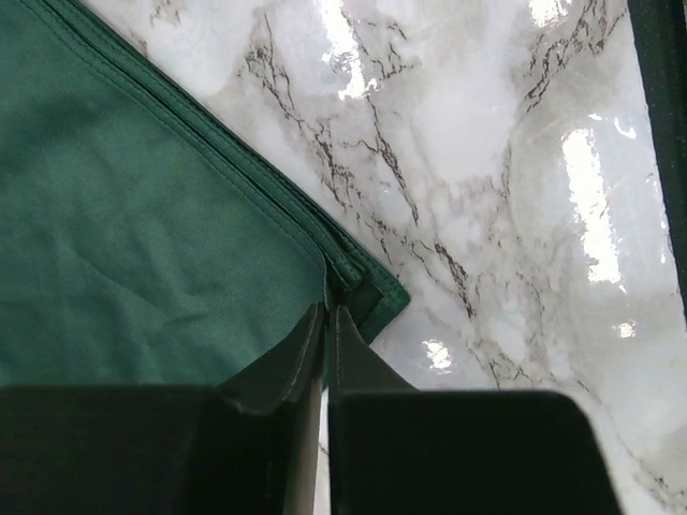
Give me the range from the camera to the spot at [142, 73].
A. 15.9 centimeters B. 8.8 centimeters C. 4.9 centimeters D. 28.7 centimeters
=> A. 15.9 centimeters
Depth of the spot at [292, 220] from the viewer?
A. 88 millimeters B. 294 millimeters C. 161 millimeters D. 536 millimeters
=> C. 161 millimeters
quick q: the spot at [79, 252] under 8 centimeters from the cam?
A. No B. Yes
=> A. No
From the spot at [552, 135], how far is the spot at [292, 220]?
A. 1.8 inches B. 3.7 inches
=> B. 3.7 inches
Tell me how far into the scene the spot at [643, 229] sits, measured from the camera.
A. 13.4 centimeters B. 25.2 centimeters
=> A. 13.4 centimeters
